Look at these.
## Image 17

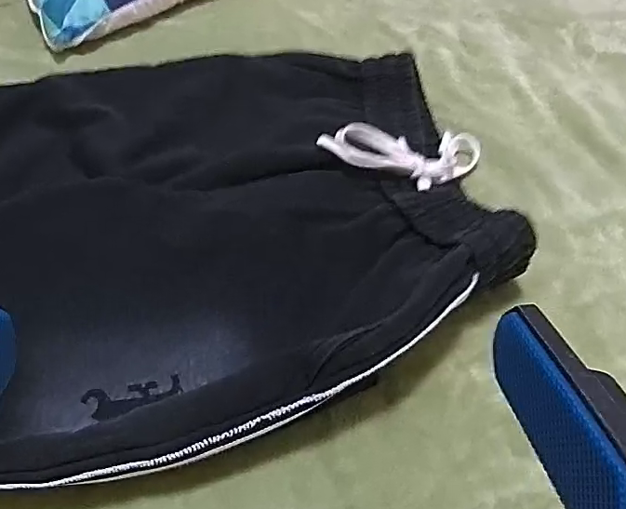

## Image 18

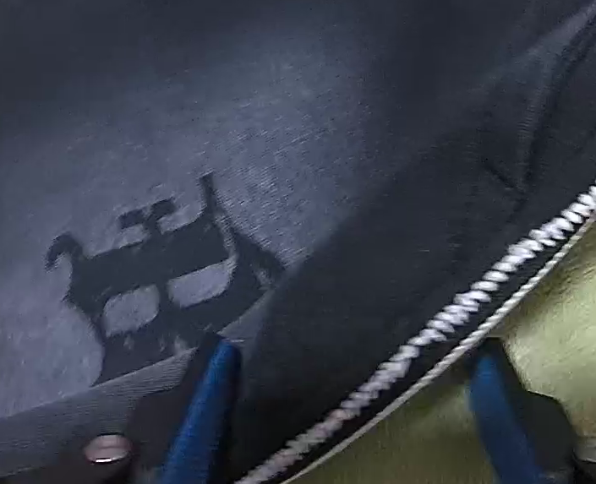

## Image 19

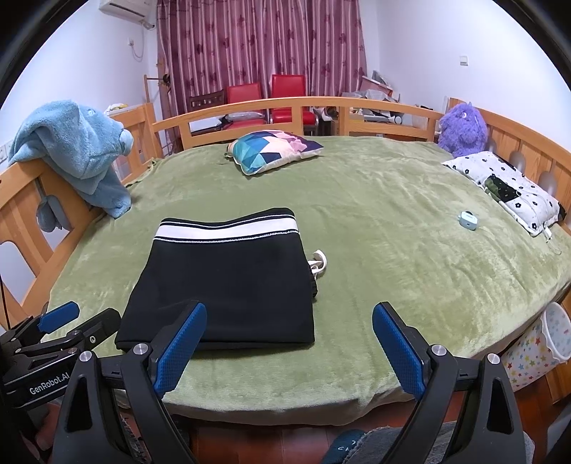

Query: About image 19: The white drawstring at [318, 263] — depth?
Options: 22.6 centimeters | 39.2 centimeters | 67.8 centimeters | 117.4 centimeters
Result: 39.2 centimeters
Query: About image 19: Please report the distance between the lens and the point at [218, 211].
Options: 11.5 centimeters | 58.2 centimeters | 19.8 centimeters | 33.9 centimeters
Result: 58.2 centimeters
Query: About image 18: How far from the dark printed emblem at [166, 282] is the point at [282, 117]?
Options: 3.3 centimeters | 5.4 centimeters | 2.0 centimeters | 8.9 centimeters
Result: 5.4 centimeters
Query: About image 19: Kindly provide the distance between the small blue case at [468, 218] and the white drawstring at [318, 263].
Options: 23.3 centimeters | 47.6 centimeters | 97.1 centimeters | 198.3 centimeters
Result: 47.6 centimeters
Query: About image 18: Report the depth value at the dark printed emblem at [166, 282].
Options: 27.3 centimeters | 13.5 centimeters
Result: 13.5 centimeters
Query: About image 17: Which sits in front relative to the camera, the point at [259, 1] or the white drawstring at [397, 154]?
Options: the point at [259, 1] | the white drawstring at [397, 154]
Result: the white drawstring at [397, 154]
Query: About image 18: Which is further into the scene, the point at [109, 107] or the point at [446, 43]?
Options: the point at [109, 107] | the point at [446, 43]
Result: the point at [109, 107]
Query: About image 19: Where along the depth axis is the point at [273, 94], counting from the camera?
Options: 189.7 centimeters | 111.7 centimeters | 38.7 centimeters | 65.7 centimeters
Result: 189.7 centimeters
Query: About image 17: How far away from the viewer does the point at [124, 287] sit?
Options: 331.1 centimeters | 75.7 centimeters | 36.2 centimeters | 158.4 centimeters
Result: 36.2 centimeters
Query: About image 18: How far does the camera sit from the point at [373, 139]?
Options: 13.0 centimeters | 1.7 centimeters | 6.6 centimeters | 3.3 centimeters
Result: 13.0 centimeters
